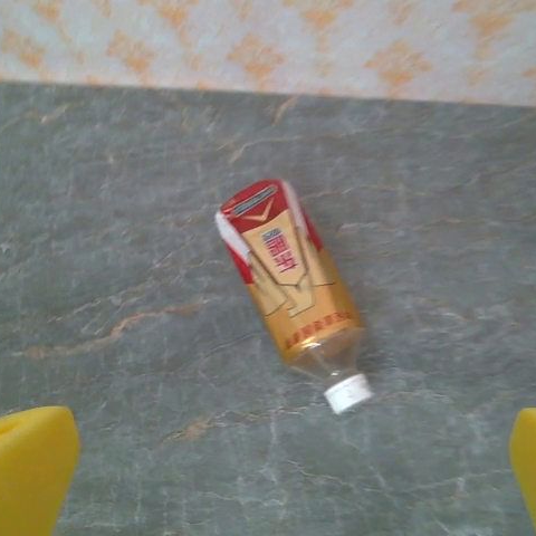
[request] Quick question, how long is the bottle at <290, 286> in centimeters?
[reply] 18.1
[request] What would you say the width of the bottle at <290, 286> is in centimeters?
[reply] 6.3
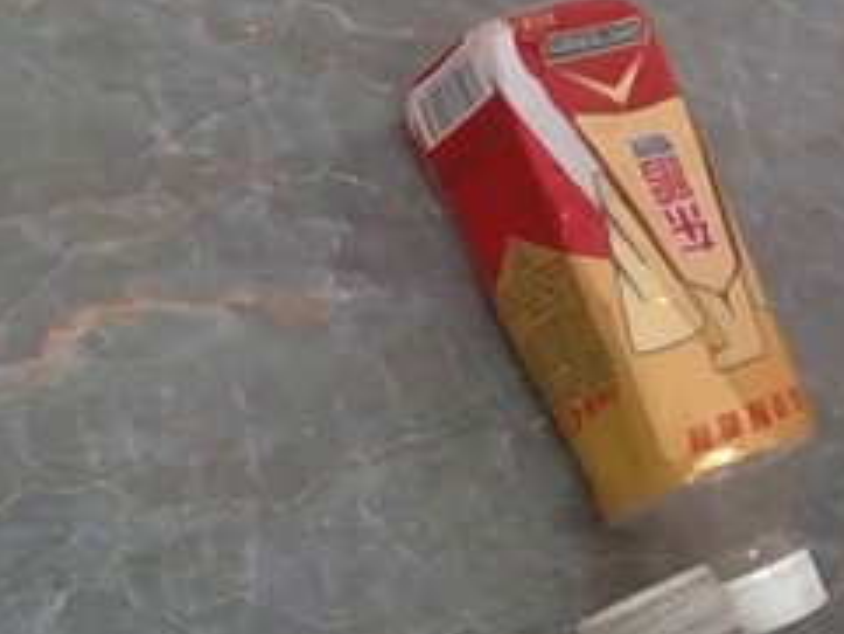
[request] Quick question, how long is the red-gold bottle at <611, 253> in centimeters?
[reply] 17.7
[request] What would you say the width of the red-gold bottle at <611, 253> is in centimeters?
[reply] 6.7
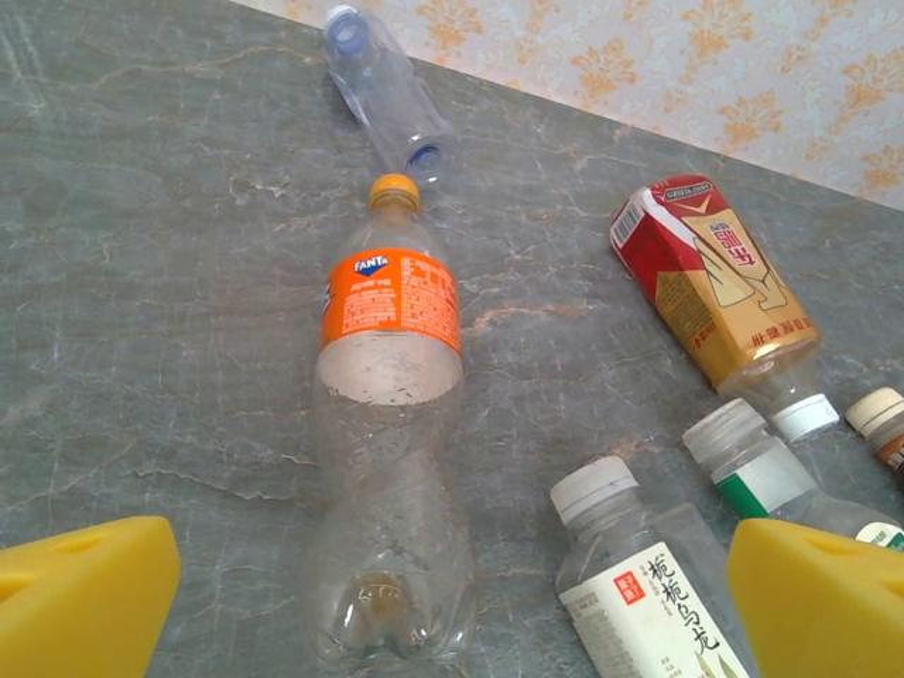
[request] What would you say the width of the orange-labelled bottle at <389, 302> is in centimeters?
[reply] 6.2
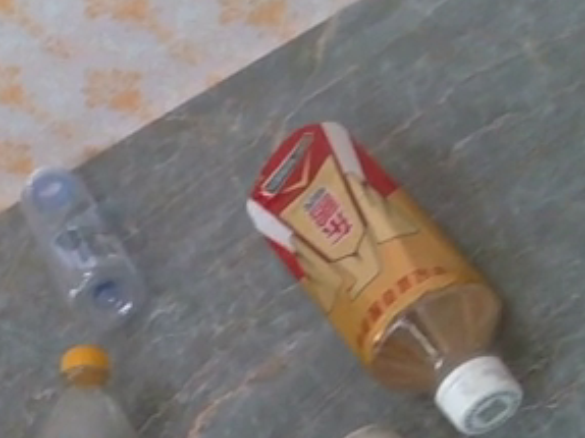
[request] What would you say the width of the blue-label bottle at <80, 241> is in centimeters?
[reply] 5.3
